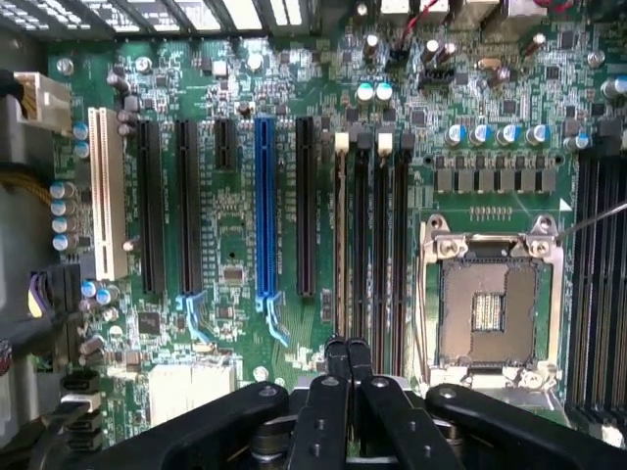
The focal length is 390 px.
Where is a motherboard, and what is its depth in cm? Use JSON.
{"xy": [266, 196], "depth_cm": 19.8}
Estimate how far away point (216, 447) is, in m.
0.087
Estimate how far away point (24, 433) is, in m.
0.204
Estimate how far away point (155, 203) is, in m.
0.202
